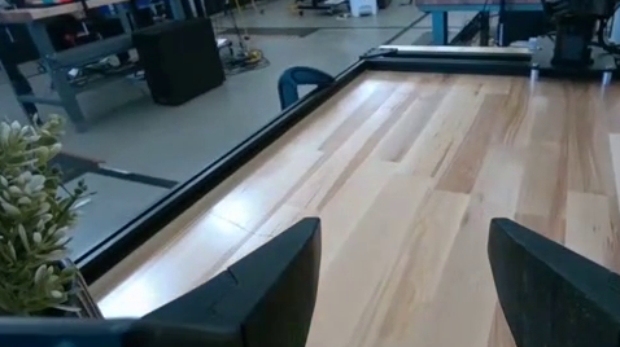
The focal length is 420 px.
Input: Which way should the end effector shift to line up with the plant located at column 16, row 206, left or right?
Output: Left.
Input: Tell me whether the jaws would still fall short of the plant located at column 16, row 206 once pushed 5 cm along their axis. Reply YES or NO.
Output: NO.
